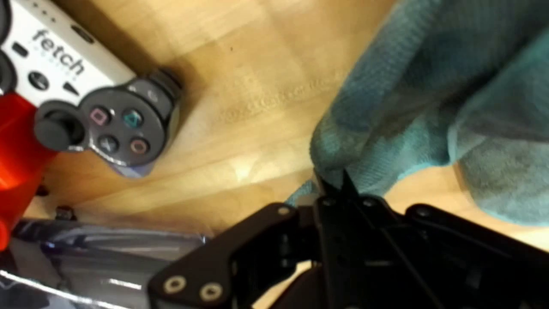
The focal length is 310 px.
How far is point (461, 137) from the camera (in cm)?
17.2
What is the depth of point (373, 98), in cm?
14.9
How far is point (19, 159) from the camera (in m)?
0.163
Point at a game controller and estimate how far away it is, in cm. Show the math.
Pixel: (107, 113)
Edges: (42, 144), (100, 44)
Span in the image = sqrt((100 - 42)^2 + (144 - 44)^2) = 116 px
Physical span ≈ 5.9 cm
Depth = focal length * physical span / span in the image = 310 * 5.9 / 116 = 15.8 cm
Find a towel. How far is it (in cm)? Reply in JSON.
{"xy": [441, 103], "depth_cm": 16.5}
